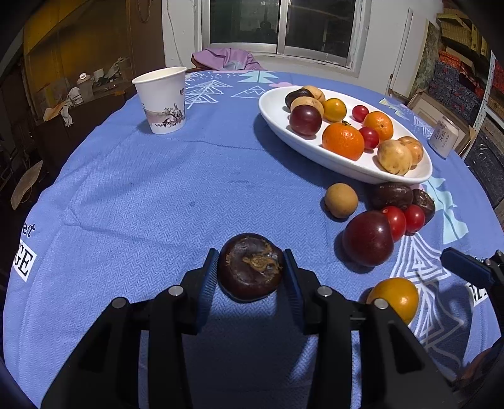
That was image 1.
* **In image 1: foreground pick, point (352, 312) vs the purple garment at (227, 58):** point (352, 312)
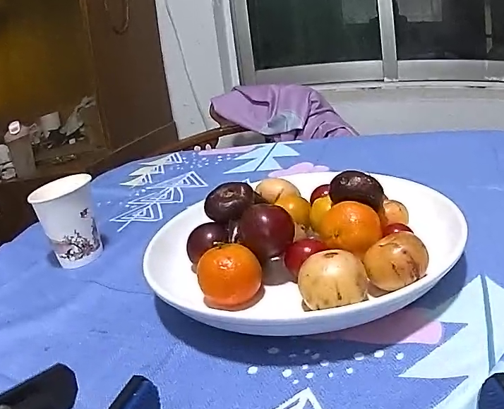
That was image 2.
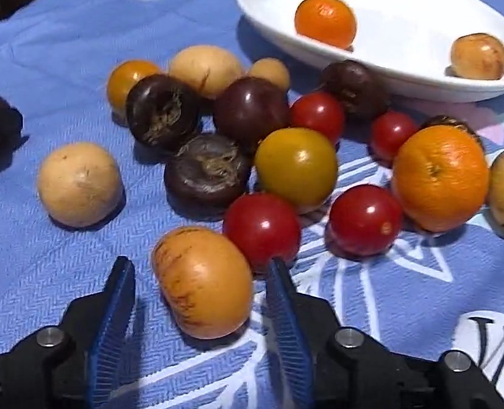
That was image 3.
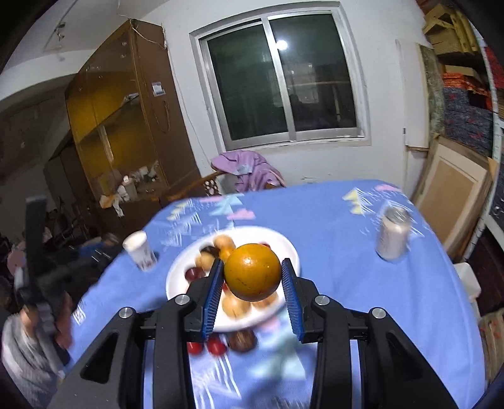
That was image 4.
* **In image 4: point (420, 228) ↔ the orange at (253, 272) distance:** 42.9 cm
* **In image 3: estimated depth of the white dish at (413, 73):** 18.1 cm
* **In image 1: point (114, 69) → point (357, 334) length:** 160.0 cm
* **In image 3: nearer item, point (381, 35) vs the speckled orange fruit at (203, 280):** the speckled orange fruit at (203, 280)
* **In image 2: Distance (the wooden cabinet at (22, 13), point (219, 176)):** 154.5 cm
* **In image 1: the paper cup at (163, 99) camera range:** 19.1 cm
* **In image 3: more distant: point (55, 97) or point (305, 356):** point (55, 97)
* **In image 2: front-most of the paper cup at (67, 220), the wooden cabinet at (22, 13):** the paper cup
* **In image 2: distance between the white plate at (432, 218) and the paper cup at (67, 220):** 34.6 cm
